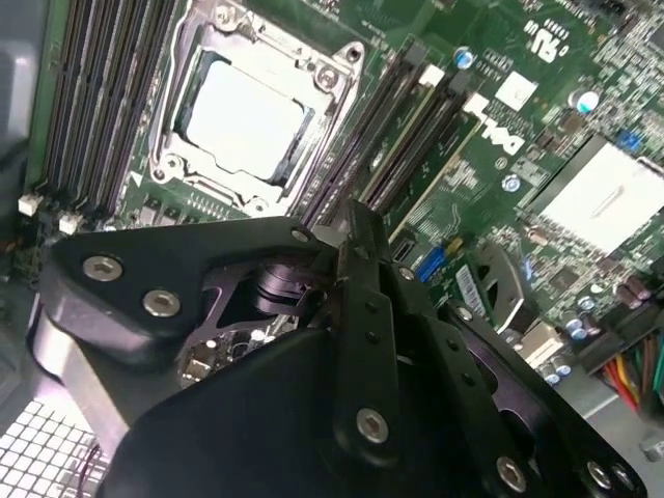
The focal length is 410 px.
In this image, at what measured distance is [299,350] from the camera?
0.270 feet

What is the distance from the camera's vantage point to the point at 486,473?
6.5cm

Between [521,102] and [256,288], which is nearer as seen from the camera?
[256,288]

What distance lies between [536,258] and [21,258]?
291 mm

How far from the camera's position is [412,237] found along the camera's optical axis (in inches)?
8.16

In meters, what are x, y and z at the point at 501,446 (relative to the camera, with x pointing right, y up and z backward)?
(0.030, -0.036, -0.072)

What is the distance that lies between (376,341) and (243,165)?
0.130 metres

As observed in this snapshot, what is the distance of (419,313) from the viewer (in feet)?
0.361

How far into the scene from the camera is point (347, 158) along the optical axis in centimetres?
19.1

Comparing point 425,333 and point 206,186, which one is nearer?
point 425,333

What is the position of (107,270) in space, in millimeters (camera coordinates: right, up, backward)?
(-40, -4, -73)

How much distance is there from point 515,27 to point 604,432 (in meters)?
0.211

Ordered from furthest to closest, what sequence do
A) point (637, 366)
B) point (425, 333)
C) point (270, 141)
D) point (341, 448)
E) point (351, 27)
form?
1. point (637, 366)
2. point (270, 141)
3. point (351, 27)
4. point (425, 333)
5. point (341, 448)

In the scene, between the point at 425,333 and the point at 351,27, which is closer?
the point at 425,333

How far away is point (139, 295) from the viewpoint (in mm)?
72

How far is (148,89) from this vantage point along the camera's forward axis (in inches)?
7.15

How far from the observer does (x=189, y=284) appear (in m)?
0.080

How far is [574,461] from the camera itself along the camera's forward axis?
0.083 m

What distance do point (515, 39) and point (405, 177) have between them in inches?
2.77

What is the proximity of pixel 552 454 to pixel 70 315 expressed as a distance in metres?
0.101

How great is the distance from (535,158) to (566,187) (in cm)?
1.9

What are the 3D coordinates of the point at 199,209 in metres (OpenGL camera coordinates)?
(-0.068, 0.019, -0.212)

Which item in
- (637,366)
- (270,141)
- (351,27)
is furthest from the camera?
(637,366)
